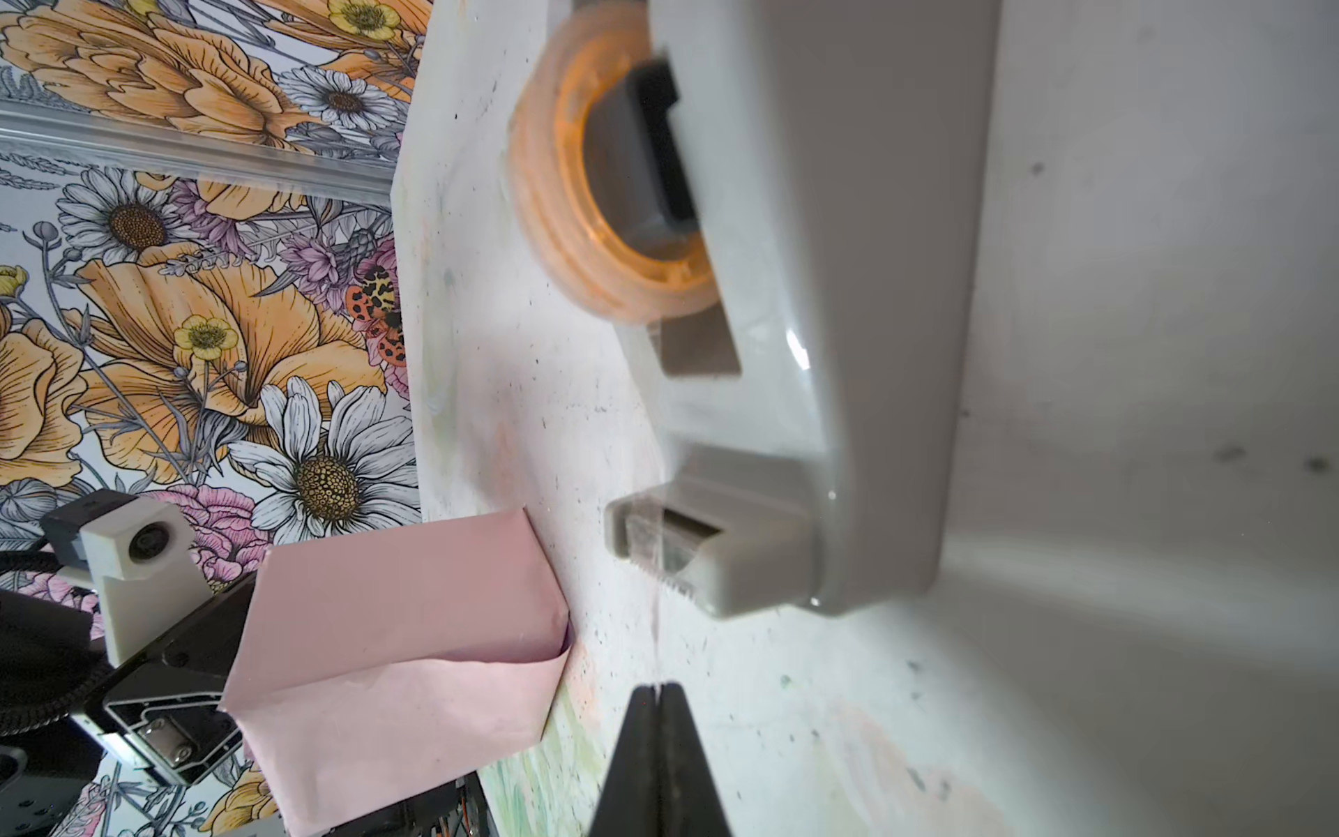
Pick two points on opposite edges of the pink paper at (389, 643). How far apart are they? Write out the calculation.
True size ≈ 13.9 cm
Edges: (347, 535), (444, 782)
Size in pixels = √((444 - 347)² + (782 - 535)²) = 265 px
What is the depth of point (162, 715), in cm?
24.3
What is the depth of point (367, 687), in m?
0.201
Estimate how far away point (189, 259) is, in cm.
65.6
